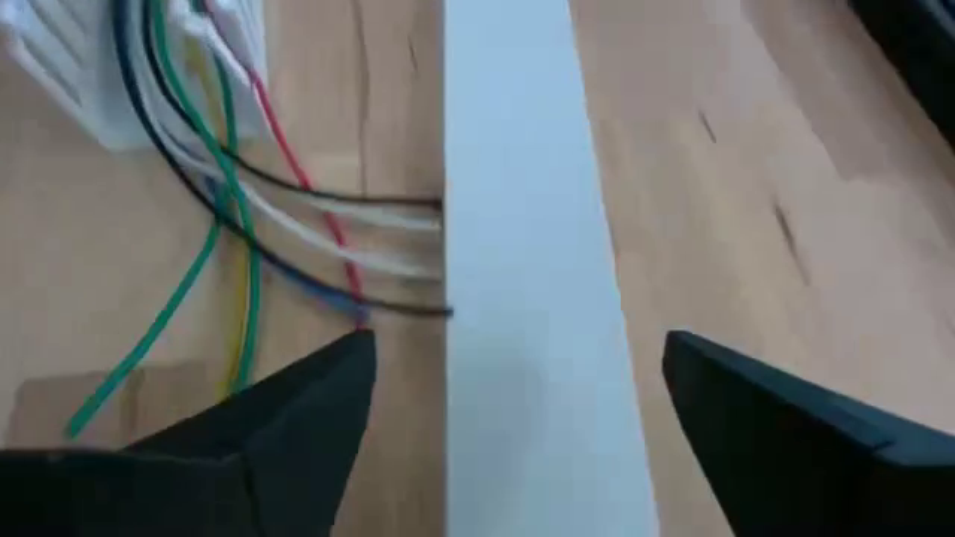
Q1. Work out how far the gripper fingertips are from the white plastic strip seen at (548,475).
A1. Looks like 3.6 centimeters.

